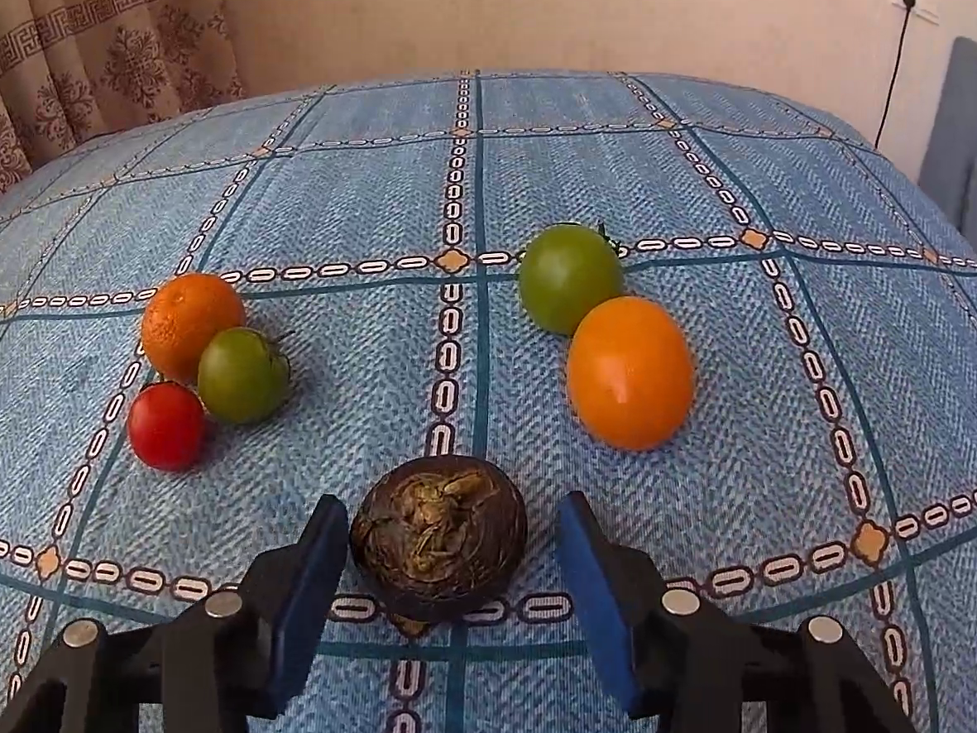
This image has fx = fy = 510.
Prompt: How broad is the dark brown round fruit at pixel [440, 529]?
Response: 3.9 cm

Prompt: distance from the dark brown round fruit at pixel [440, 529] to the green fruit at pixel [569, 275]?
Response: 8.5 cm

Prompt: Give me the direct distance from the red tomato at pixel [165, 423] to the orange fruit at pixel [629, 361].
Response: 13.1 cm

